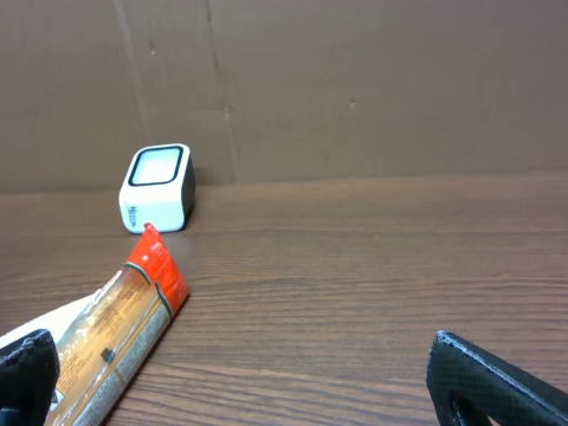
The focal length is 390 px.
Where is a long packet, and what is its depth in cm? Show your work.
Location: (110, 336)
Opposite edges: (81, 313), (144, 357)
Size in the image = sqrt((144 - 81)^2 + (357 - 313)^2) = 77 px
Real size: about 6.5 cm
Distance = focal length * real size / size in the image = 390 * 6.5 / 77 = 32.9 cm
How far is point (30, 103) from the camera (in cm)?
68.9
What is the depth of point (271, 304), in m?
0.376
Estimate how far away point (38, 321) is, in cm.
33.7
